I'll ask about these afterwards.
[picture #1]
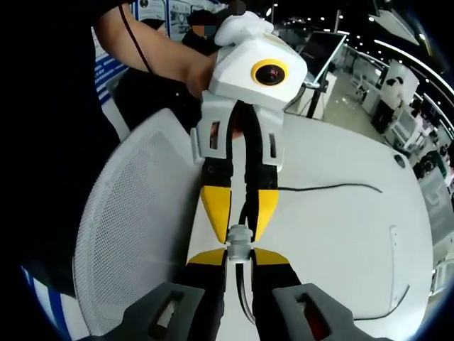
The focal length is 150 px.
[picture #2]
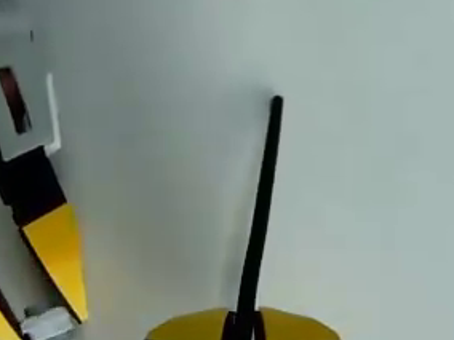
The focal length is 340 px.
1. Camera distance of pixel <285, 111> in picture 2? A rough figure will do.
It's about 18cm away.
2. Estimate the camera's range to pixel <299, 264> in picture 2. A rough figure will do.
14cm, roughly.
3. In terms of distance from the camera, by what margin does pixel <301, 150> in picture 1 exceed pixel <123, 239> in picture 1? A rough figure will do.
Roughly 23cm.
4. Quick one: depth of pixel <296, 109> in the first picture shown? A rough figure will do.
Depth: 172cm.
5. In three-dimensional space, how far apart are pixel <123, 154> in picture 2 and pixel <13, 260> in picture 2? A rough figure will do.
I'd say 8cm.
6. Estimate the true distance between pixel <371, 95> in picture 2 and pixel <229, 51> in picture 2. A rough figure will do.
Straight line: 9cm.
